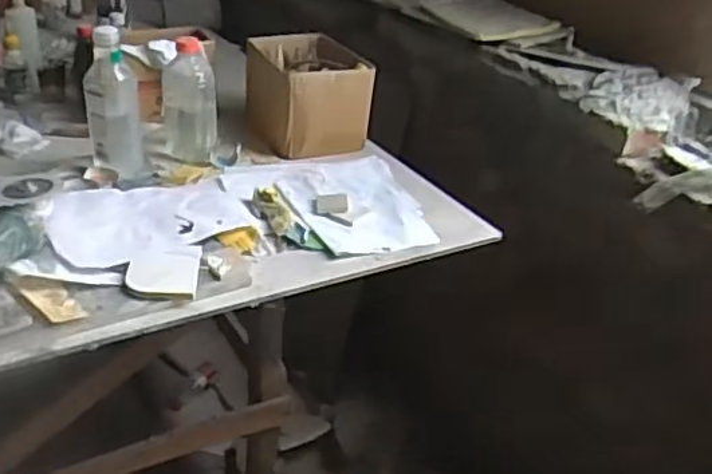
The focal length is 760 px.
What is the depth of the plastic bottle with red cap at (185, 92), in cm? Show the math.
Opposite edges: (189, 36), (189, 163)
Actual size ≈ 22.6 cm
Size in the image = 163 - 36 = 127 px
Depth = focal length · actual size / size in the image = 760 · 22.6 / 127 = 135.2 cm
